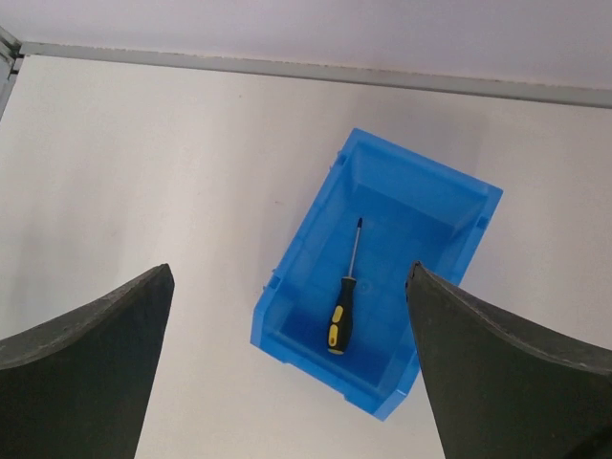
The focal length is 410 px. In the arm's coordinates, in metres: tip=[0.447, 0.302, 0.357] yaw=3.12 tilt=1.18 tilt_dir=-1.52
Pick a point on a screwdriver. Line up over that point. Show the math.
Screwdriver: pixel (340, 325)
Spot straight below the gripper: (336, 326)
Gap right in the picture ~ 0.005 m
Gap up in the picture ~ 0.000 m
Picture right, in the arm's axes = (cos(yaw), sin(yaw)) = (cos(3.12), sin(3.12)) = (-1.000, 0.022)
Picture up, in the arm's axes = (-sin(yaw), cos(yaw)) = (-0.022, -1.000)
Move = gap right * picture right + gap up * picture up = 0.005 * (-1.000, 0.022) + 0.000 * (-0.022, -1.000) = (-0.005, 0.000) m
New position = tip + move = (0.447, 0.302) + (-0.005, 0.000) = (0.442, 0.302) m
Length of the move = sqrt((-0.005)**2 + 0.000**2) = 0.005 m
Lined up to begin with (within 0.02 m)? 0.005 < 0.02, so yes
